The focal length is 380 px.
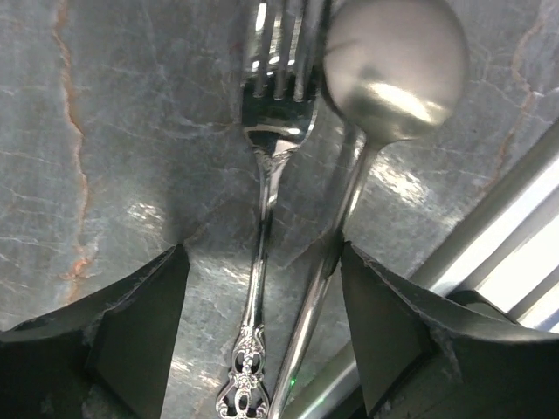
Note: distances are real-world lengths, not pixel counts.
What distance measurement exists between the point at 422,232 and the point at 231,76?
98mm

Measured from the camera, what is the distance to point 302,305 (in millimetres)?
165

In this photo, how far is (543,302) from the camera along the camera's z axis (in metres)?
0.172

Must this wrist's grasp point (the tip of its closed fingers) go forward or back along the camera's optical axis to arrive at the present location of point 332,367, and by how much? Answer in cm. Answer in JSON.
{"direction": "forward", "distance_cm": 2.8}

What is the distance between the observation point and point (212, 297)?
0.160m

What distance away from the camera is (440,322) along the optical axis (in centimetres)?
7.6

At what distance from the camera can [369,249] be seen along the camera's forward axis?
0.519 ft

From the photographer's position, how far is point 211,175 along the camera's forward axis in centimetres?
14.2

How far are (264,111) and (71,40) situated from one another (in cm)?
6.8

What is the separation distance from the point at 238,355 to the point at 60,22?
14.6 cm

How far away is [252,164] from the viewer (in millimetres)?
142

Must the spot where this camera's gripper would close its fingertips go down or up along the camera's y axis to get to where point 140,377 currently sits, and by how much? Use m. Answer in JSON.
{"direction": "down", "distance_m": 0.025}

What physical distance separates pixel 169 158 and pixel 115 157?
19 mm

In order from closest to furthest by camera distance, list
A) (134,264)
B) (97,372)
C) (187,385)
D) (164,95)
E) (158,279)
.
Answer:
(97,372)
(158,279)
(164,95)
(134,264)
(187,385)

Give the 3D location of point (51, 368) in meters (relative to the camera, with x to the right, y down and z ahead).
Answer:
(-0.035, 0.024, 0.056)

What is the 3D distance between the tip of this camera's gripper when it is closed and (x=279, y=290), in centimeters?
2.2

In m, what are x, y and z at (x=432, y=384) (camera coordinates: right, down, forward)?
(0.028, 0.032, 0.069)

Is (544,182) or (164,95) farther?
(544,182)

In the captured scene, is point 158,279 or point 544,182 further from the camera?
point 544,182

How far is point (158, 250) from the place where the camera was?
15.1 cm

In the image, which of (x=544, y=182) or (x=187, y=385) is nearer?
(x=544, y=182)

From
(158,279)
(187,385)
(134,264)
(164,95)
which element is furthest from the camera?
(187,385)

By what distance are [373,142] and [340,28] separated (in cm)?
4.1

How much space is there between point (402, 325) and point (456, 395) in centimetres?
2.2

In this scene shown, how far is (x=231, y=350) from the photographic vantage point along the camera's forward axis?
17.1 cm

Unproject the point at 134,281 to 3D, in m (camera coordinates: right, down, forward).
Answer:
(-0.041, 0.020, 0.104)

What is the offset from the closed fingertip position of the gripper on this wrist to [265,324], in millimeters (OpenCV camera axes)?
(0, 34, 18)
